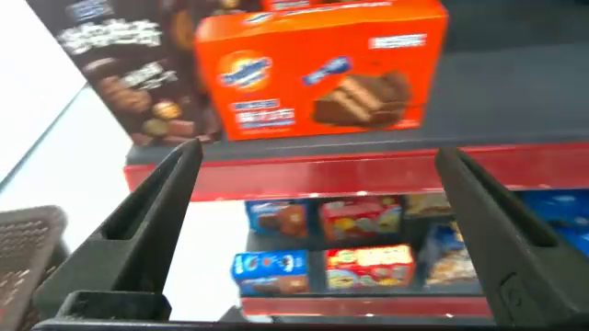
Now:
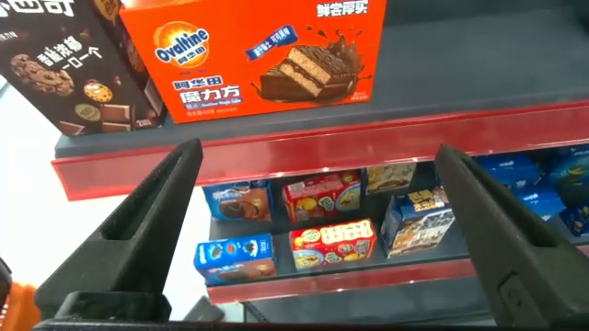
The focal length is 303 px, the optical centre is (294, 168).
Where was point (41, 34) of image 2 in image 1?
[130, 60]
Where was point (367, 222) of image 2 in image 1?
[406, 247]
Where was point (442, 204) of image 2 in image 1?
hidden
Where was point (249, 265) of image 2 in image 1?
[284, 279]
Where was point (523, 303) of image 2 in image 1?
on the gripper
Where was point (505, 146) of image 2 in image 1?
[562, 182]
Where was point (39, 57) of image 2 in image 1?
[125, 79]
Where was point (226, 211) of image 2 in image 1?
[264, 224]
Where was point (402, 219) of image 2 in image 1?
[443, 247]
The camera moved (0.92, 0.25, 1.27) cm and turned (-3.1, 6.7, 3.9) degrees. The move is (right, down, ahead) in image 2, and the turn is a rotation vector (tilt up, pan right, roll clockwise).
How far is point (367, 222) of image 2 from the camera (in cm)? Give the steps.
Match in image 1: (406, 247)
Lens distortion: small
Without the rotation = (406, 247) rotated by (3.1, -6.7, -3.9) degrees = (370, 221)
Disparity in x = 370 - 367 = 3 px, too small to triangulate
Depth ≈ 54.4 cm
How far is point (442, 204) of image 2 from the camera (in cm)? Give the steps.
Match in image 1: hidden, so can't triangulate
Depth ≈ 47.9 cm
